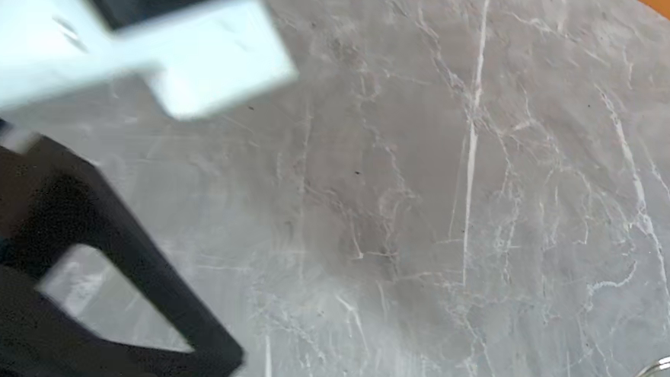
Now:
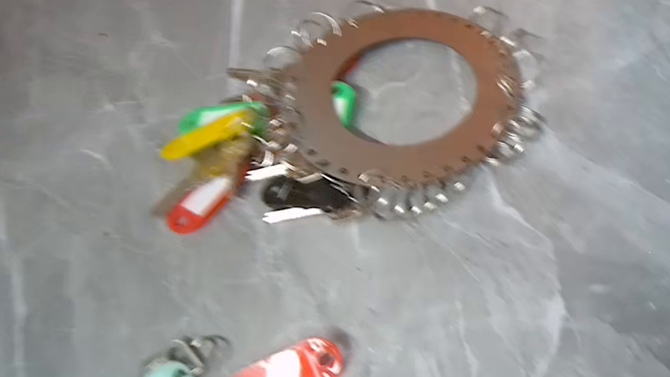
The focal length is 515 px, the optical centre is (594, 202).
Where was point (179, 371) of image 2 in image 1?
out of view
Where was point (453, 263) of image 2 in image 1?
out of view
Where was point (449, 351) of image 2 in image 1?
out of view
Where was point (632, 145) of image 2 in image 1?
out of view
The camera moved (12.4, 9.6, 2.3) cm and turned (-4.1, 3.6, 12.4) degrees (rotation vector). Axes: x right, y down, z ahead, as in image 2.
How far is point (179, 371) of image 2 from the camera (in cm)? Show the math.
Same point in image 1: out of view, so can't triangulate
Depth by eye ≈ 23.4 cm
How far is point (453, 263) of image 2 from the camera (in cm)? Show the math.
Same point in image 1: out of view, so can't triangulate
Depth by eye ≈ 27.0 cm
